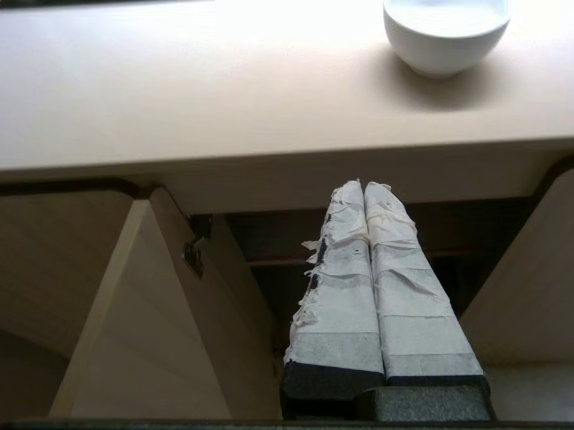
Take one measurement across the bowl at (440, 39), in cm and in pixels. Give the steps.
Physical span ≈ 9.4 cm
Edge pixels: (388, 39), (499, 39)
Span in the image = 499 - 388 = 111 px
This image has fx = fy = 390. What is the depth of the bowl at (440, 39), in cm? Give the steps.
Distance from the camera = focal length * physical span / span in the image = 390 * 9.4 / 111 = 33.0 cm
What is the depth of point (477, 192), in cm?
41.5
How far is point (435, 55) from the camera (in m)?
0.34
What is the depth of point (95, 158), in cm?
33.0
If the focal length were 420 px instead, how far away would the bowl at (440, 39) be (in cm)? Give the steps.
Distance from the camera = focal length * physical span / span in the image = 420 * 9.4 / 111 = 35.6 cm
